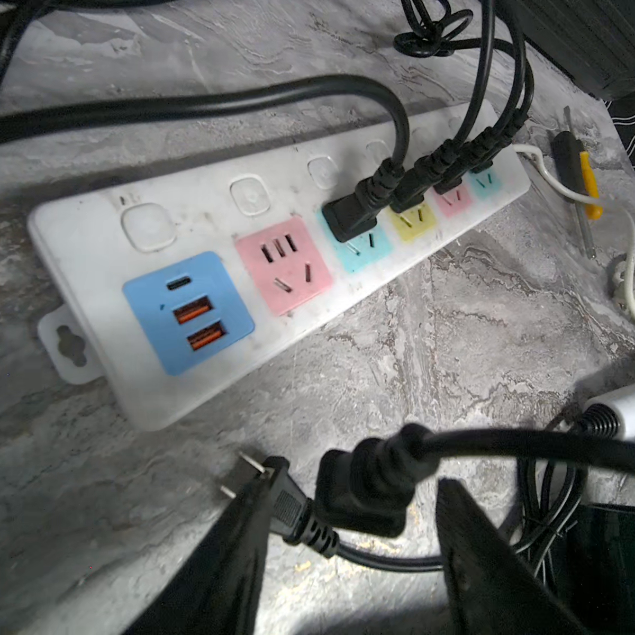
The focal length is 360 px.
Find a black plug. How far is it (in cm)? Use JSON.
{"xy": [350, 212], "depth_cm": 16.4}
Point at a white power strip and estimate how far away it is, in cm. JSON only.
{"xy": [199, 265], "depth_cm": 13.3}
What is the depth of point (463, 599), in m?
0.082
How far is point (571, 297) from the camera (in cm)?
33.1
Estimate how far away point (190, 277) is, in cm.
13.0
